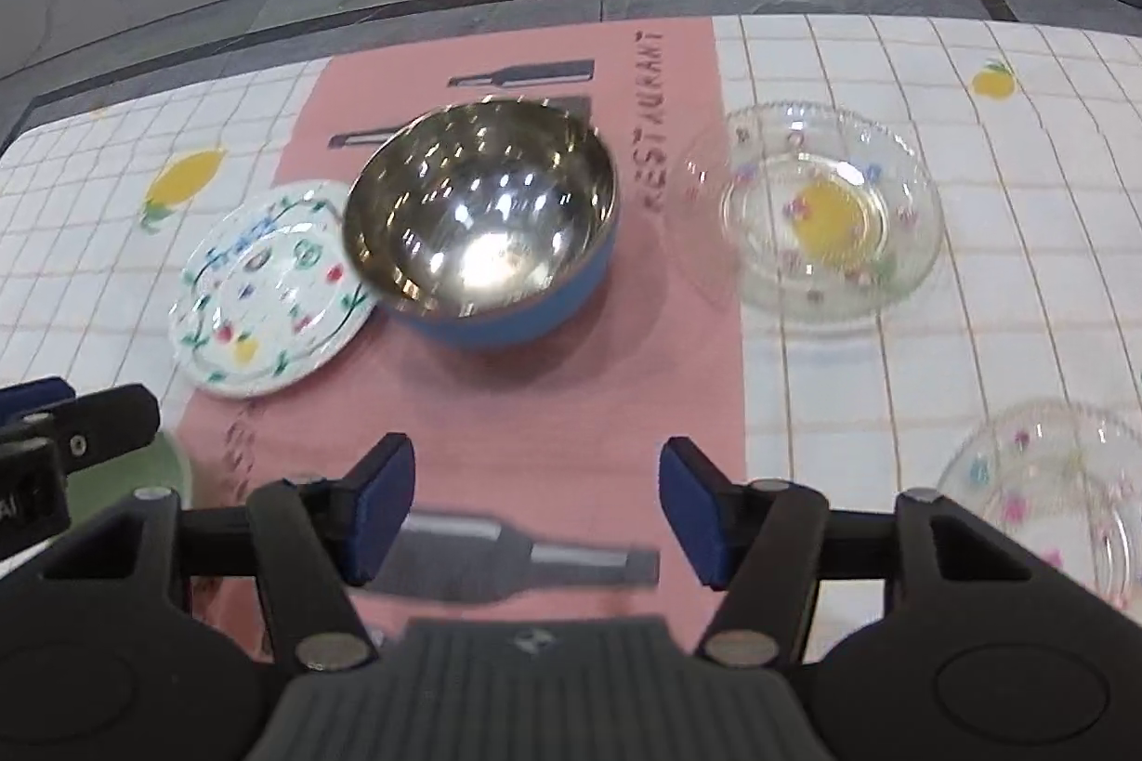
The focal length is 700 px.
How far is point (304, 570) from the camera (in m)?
0.070
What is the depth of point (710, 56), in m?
0.445
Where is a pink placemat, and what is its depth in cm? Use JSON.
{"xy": [542, 437], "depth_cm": 31.8}
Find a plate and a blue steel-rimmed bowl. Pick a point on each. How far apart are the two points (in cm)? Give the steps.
Plate: at (273, 298), depth ≈ 39.0 cm
Blue steel-rimmed bowl: at (480, 223), depth ≈ 34.4 cm
Gap across the image ≈ 13.3 cm
Depth gap = 39.0 - 34.4 = 4.6 cm
Straight-line distance = √(gap across the image² + depth gap²) = √(13.3² + 4.6²) = 14.1 cm
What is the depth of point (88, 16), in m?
1.563
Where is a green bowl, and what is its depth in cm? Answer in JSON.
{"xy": [160, 470], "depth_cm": 30.2}
